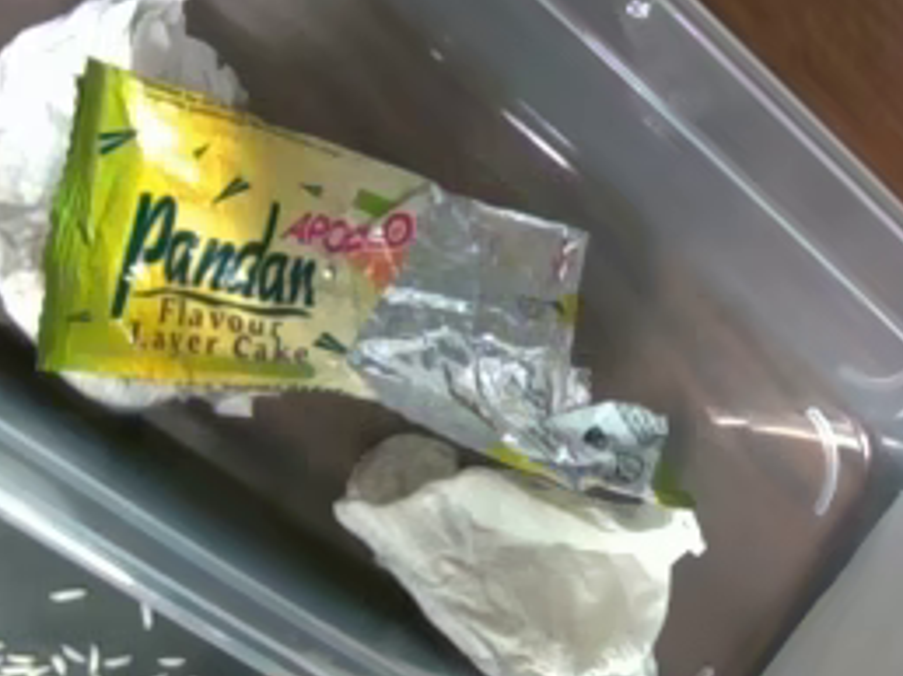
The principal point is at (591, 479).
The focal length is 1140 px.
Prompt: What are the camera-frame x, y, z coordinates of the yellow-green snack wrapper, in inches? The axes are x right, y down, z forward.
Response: (-2.8, -1.9, 8.8)

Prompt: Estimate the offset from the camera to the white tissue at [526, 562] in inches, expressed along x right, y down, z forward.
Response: (-0.6, 0.8, 10.3)

